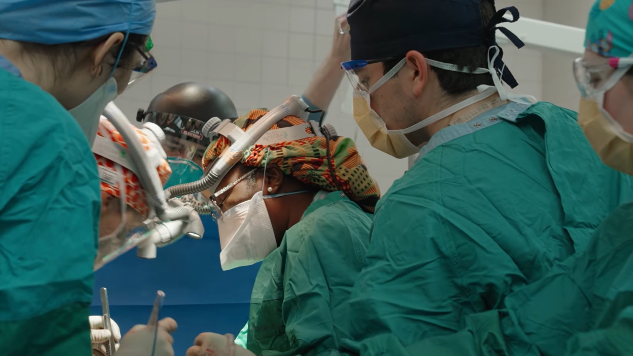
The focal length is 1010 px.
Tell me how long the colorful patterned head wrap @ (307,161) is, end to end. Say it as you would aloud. one foot
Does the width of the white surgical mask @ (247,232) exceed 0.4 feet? yes
